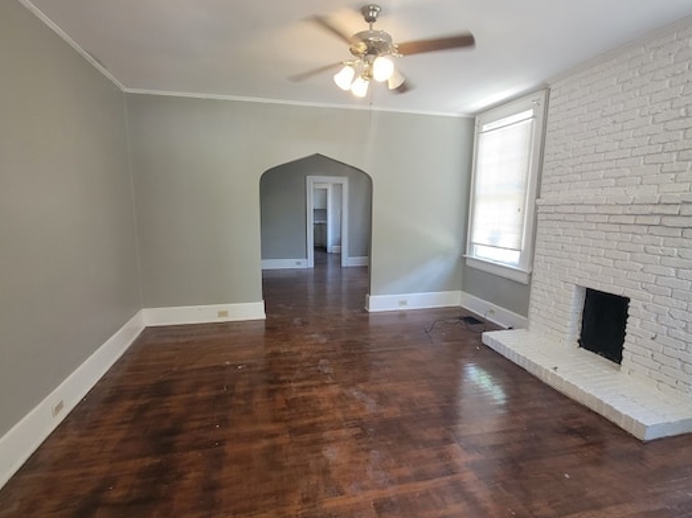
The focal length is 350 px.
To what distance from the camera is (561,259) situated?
328 centimetres

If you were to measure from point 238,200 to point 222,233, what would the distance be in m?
0.43

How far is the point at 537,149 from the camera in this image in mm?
3633

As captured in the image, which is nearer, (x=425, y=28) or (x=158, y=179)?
(x=425, y=28)

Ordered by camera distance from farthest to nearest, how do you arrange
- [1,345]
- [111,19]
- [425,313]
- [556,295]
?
[425,313] > [556,295] > [111,19] > [1,345]

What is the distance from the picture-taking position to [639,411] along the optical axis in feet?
7.38

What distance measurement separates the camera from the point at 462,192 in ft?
15.8

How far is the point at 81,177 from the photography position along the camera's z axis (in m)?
2.60

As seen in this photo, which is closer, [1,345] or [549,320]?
[1,345]

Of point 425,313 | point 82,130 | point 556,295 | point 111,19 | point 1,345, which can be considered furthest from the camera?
point 425,313

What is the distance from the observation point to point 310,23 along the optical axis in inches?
90.1

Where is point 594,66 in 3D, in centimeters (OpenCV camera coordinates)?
(203, -157, 294)

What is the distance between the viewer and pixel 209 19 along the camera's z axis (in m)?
2.25

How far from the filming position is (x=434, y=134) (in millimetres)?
4609

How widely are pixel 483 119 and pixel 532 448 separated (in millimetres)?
3805

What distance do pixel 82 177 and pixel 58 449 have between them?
190 centimetres

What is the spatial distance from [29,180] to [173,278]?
6.98ft

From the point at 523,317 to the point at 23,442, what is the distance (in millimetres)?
4244

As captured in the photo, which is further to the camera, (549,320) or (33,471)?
(549,320)

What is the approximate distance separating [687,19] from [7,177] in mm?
4135

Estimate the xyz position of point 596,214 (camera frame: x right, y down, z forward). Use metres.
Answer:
(2.06, -0.36, 2.94)

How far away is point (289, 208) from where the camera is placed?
7657mm

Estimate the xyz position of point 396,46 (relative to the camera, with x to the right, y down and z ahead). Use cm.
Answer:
(31, -134, 224)
